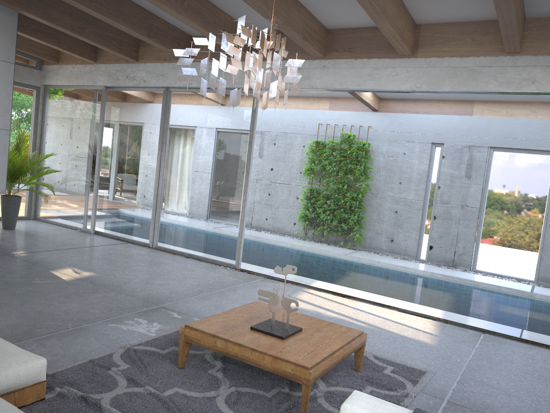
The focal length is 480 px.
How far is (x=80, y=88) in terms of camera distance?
9049 millimetres

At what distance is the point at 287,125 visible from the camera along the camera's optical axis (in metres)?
11.6

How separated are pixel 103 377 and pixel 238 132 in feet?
15.2

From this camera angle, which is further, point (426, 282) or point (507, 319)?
point (426, 282)

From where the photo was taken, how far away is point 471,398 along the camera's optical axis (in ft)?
12.1

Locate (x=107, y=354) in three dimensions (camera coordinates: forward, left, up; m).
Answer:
(3.71, 1.31, -1.15)

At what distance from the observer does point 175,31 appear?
7197 mm

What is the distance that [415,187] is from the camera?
10019 millimetres

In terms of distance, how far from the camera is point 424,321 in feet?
18.6

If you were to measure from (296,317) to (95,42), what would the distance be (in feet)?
18.6

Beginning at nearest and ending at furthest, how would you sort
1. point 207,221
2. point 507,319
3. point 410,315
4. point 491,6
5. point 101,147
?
point 491,6
point 410,315
point 507,319
point 207,221
point 101,147

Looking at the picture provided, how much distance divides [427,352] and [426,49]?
137 inches

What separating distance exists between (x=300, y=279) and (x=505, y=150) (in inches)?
198

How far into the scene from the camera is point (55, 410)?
9.35ft

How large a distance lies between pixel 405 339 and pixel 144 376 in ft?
9.00

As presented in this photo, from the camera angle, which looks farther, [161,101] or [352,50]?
[161,101]

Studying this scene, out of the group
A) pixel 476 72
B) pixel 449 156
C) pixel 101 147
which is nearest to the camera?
pixel 476 72

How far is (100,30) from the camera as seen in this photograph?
7.43 meters

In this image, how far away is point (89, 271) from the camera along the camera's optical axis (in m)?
6.19

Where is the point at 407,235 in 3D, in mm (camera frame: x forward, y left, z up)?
(10111, -2822, -621)

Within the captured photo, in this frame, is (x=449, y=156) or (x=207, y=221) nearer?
(x=207, y=221)

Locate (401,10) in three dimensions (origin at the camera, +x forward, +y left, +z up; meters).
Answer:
(5.21, -1.38, 2.14)

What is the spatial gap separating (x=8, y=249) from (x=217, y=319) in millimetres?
4618
